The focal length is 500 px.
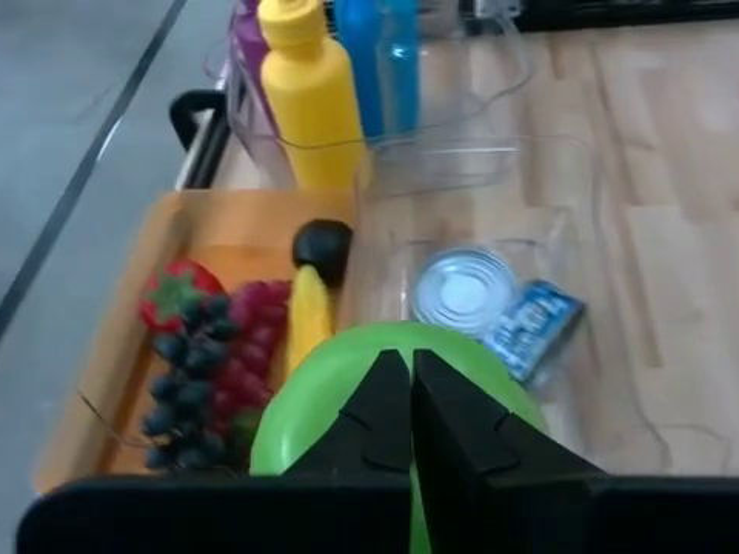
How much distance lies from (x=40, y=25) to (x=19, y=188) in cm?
133.7

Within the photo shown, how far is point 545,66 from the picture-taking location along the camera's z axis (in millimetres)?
567

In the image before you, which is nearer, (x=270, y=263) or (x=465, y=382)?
(x=465, y=382)

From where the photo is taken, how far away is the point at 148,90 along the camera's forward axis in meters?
2.205

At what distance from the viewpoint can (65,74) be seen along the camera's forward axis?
2.383m

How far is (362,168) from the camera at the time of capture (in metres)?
0.462

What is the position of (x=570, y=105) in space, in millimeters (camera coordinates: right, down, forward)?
(211, -181, 526)

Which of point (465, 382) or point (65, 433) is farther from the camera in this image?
point (65, 433)

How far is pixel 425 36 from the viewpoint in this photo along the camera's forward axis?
627 millimetres

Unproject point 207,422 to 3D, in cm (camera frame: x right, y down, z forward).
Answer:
(-10.7, 9.5, 32.4)

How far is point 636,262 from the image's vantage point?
412mm

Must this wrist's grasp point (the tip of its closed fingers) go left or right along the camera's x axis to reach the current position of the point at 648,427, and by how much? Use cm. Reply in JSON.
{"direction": "right", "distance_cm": 18.2}

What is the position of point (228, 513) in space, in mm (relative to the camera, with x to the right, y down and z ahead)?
(-10, 17, 35)

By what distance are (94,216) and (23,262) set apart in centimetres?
28.1

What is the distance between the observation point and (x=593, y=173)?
47.1 cm

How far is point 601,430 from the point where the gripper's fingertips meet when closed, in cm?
29.0

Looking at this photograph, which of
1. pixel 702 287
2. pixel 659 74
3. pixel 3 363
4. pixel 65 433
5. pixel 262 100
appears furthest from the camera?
pixel 3 363

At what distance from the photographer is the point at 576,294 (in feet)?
1.320

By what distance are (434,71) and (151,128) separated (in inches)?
70.48

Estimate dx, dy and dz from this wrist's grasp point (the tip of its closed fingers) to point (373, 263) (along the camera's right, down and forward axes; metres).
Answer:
(-0.006, -0.031, 0.334)

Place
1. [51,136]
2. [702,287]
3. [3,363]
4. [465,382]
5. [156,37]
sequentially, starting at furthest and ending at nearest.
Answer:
[156,37]
[51,136]
[3,363]
[702,287]
[465,382]

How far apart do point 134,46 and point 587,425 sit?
9.065 feet

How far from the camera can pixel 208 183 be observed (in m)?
0.518

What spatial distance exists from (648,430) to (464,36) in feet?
1.627

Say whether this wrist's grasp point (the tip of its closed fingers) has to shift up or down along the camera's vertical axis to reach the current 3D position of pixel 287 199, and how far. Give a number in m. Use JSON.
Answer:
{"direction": "up", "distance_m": 0.086}

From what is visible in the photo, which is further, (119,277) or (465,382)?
(119,277)

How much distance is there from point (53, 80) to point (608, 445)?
284.9 centimetres
